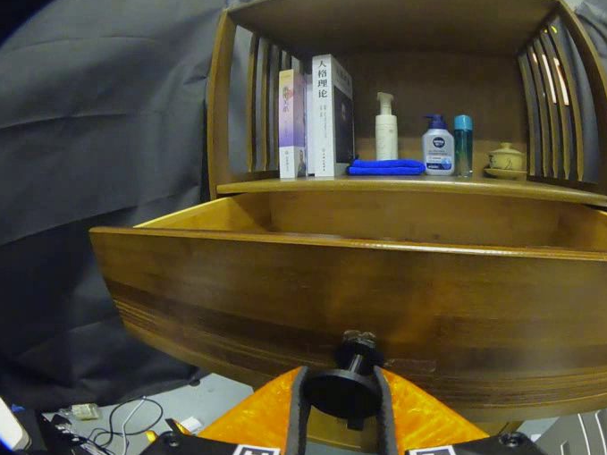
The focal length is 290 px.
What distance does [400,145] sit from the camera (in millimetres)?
634

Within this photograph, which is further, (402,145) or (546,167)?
(402,145)

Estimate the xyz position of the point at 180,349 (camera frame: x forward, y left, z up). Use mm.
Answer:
(237, 121, -125)

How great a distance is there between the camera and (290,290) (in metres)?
0.174

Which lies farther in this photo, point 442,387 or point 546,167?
point 546,167

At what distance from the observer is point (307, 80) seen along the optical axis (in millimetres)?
523

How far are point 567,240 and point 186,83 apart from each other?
123.7 cm

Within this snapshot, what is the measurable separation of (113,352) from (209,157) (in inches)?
36.33

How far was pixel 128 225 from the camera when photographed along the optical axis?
82.2 cm

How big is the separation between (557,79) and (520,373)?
1.756ft

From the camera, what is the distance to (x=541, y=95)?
0.380 metres

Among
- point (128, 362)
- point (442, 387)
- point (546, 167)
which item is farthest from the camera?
point (128, 362)

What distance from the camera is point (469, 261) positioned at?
0.424 ft

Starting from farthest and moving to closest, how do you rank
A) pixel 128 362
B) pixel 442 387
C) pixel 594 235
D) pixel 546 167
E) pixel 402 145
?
pixel 128 362, pixel 402 145, pixel 546 167, pixel 594 235, pixel 442 387

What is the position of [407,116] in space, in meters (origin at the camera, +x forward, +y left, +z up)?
(0.614, -0.230, 0.306)

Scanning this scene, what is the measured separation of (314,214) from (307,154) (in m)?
0.151

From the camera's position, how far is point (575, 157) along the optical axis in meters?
0.294

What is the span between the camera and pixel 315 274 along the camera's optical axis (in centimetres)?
16.5

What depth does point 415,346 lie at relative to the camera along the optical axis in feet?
0.503

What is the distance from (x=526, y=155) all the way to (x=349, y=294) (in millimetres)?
634

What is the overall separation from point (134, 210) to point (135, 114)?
1.226 ft

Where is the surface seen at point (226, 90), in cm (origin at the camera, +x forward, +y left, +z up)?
(41.9, 13.3, 25.6)
